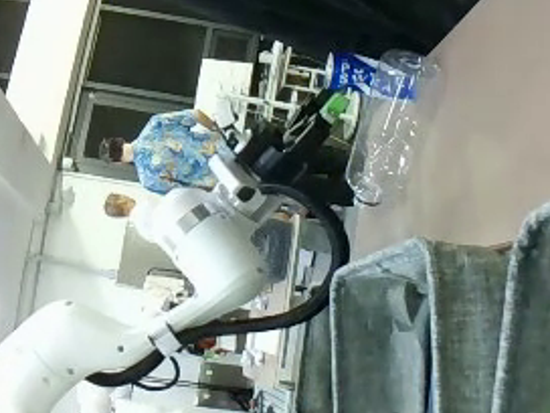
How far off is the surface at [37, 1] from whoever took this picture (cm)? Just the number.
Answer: 565.5
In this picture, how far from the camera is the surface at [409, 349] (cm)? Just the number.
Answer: 76.2
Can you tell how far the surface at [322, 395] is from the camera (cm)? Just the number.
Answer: 107.6
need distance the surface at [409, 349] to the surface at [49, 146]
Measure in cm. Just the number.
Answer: 518.3
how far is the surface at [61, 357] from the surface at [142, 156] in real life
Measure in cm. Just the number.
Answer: 390.4
